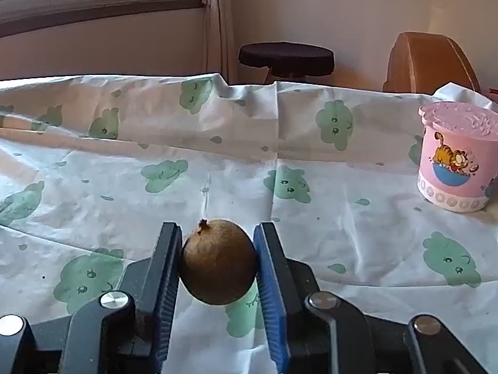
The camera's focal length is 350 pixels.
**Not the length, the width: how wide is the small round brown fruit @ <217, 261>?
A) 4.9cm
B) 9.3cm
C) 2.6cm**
C

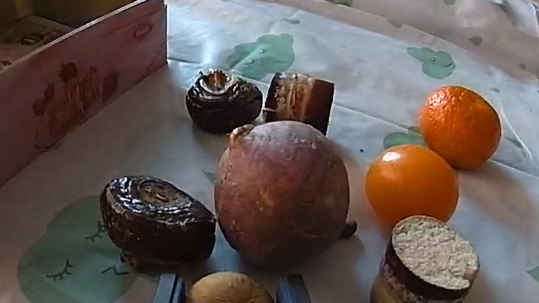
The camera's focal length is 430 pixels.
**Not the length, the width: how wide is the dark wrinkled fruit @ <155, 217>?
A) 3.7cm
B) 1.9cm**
A

